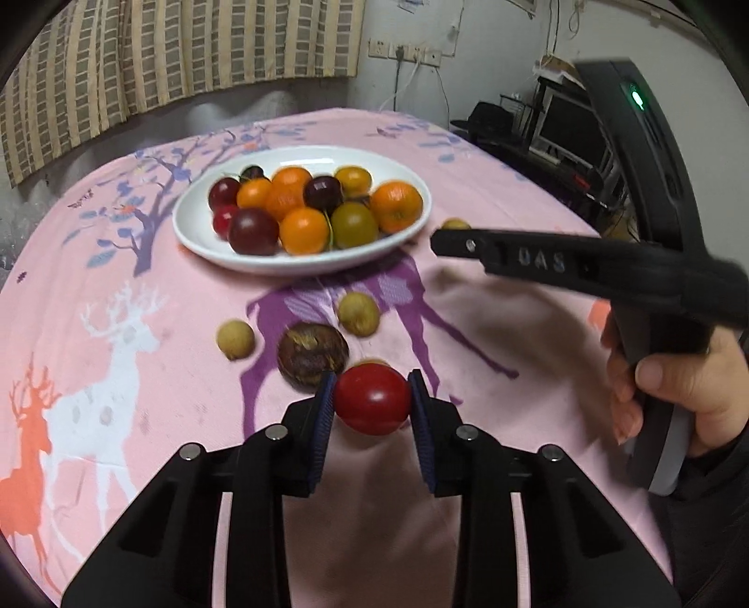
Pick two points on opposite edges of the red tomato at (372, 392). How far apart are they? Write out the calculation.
Actual size ~ 2.9 cm
Edge pixels: (372, 363), (372, 435)
Apparent size = 435 - 363 = 72 px
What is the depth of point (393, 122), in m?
0.57
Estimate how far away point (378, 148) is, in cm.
43.5
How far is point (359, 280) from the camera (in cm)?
21.9
